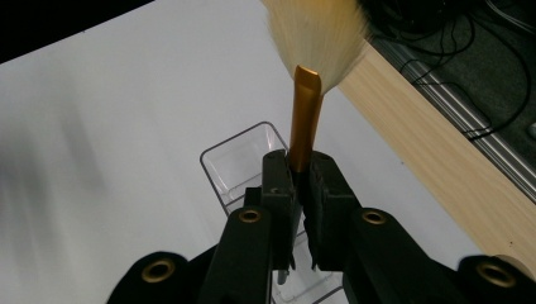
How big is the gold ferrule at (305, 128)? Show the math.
Physical size ≈ 3.4 cm
Opposite edges: (302, 172), (310, 69)
Apparent size = √((310 - 302)² + (172 - 69)²) = 103 px
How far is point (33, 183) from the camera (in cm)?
31.3
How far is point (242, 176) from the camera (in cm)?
28.3
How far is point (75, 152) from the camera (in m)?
0.326
